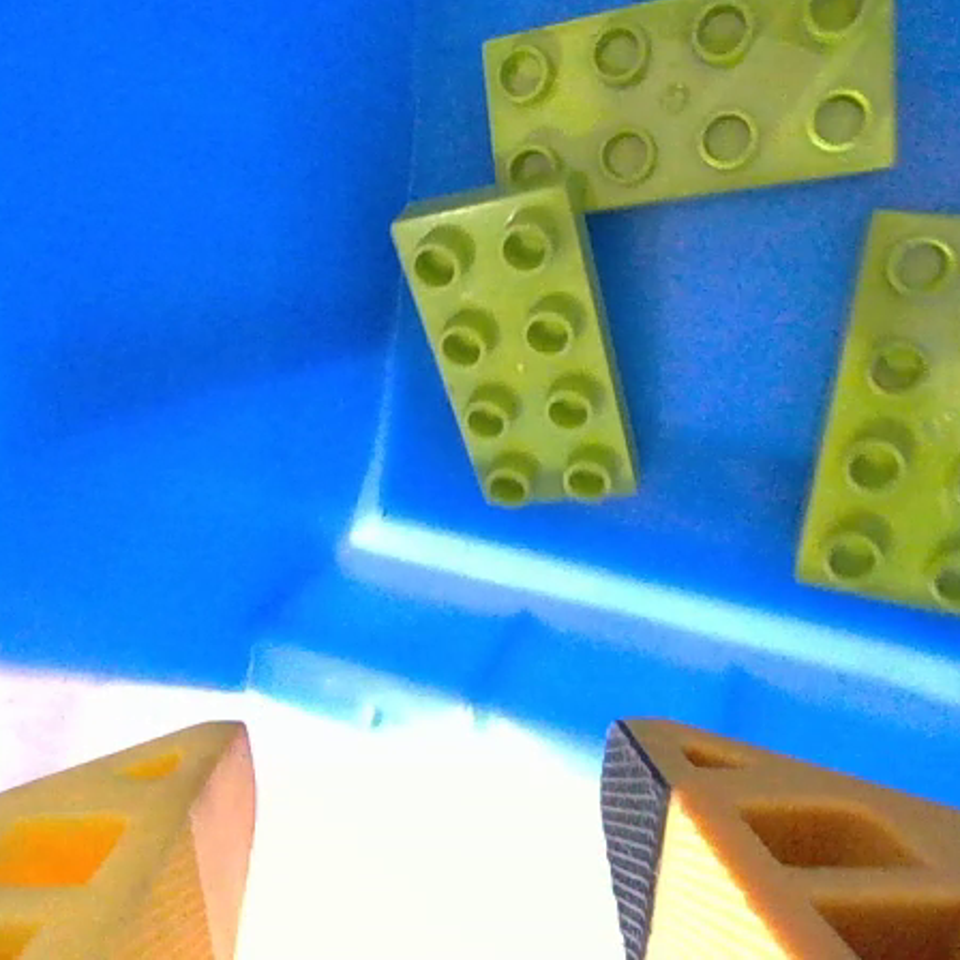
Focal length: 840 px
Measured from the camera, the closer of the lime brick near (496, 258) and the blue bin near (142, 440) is the blue bin.
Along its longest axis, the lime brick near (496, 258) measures 6.1 centimetres.
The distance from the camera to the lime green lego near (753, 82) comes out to 13.0 centimetres.
